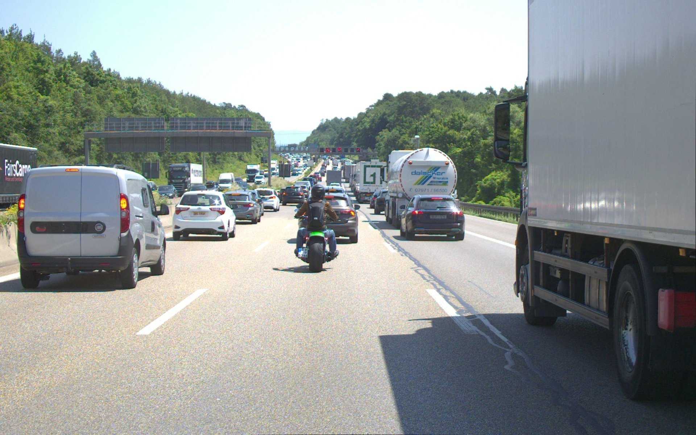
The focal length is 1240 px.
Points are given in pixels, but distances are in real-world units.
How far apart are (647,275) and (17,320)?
27.0 feet

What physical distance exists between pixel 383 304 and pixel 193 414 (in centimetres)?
829

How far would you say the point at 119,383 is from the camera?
386 inches

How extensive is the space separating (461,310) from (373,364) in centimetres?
501

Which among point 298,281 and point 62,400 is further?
point 298,281

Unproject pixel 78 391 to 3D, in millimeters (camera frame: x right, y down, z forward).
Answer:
(-2035, 1353, 9476)

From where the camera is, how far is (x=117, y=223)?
59.6ft

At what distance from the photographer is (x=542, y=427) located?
26.4 ft

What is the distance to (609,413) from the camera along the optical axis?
8.63 meters

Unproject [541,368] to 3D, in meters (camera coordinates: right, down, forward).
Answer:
(1.67, 1.32, 10.64)

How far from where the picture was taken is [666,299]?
326 inches

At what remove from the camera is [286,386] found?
31.7 feet

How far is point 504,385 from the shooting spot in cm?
980

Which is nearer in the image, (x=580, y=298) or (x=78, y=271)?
(x=580, y=298)

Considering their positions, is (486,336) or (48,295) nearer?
(486,336)

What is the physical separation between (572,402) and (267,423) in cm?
239

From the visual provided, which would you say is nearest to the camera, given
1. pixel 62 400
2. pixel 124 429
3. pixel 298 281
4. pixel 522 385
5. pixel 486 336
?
pixel 124 429

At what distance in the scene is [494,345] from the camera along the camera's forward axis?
1246 centimetres

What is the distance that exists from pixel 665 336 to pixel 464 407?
150 cm

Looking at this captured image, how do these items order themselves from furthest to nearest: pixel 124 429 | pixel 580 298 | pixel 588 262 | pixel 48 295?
pixel 48 295
pixel 580 298
pixel 588 262
pixel 124 429

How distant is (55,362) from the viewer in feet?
35.8

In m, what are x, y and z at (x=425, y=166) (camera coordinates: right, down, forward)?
(3.28, -1.90, 50.89)

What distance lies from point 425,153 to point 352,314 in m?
36.0
